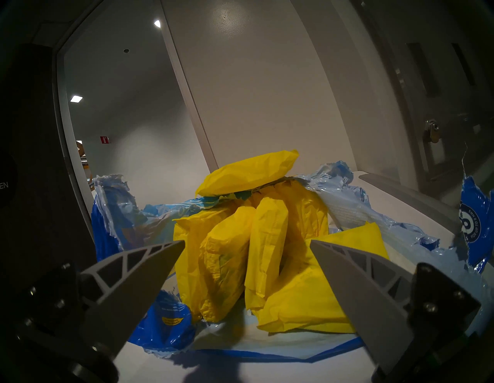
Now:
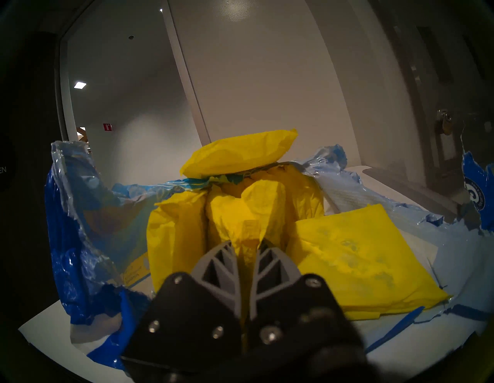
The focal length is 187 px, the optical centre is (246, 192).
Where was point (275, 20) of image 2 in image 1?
[270, 35]
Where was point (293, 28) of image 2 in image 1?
[288, 42]
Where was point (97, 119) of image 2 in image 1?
[94, 133]
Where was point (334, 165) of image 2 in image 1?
[337, 180]
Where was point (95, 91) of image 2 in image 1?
[91, 104]
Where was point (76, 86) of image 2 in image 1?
[72, 99]
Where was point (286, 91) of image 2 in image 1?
[283, 103]
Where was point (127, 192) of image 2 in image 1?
[156, 211]
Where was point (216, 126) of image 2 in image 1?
[217, 138]
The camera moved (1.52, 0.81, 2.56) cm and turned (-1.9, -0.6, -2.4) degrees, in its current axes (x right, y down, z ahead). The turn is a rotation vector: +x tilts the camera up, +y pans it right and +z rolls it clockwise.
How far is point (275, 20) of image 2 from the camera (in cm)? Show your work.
In image 1: (270, 35)
Lens distortion: too large to triangulate
Depth by eye ≈ 49.2 cm
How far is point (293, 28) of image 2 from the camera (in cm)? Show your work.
In image 1: (288, 42)
Lens distortion: too large to triangulate
Depth by eye ≈ 48.6 cm
